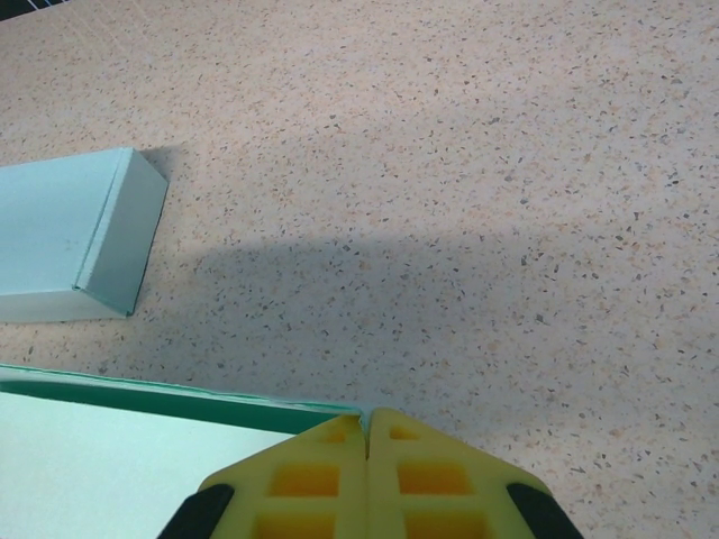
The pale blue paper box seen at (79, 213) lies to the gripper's left.
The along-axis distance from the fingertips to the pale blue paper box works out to 19 cm.
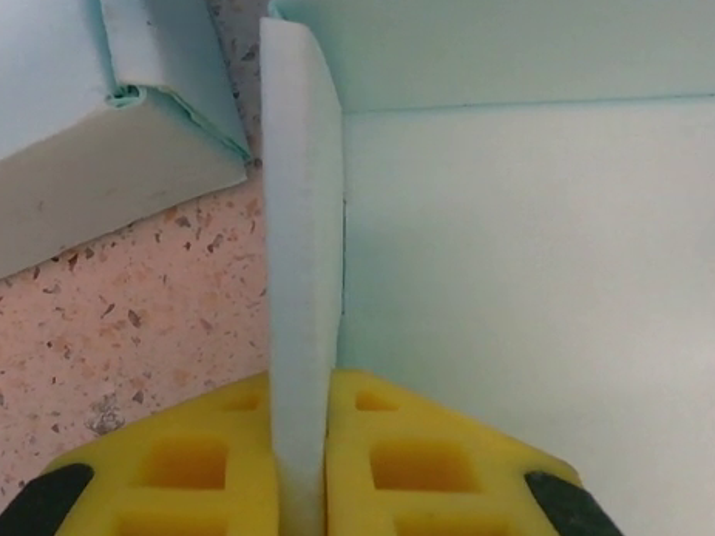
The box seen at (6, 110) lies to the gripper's left.
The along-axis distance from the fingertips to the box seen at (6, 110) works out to 1 cm.
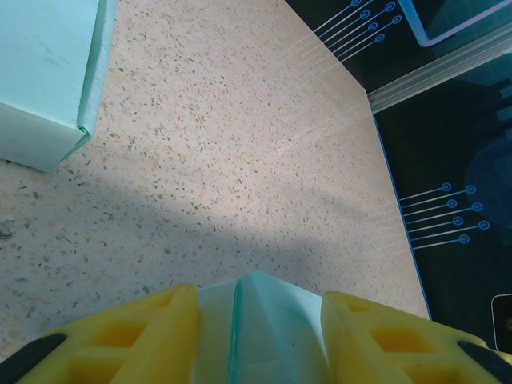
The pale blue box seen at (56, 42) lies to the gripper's left.
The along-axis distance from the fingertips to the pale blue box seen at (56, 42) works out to 8 cm.
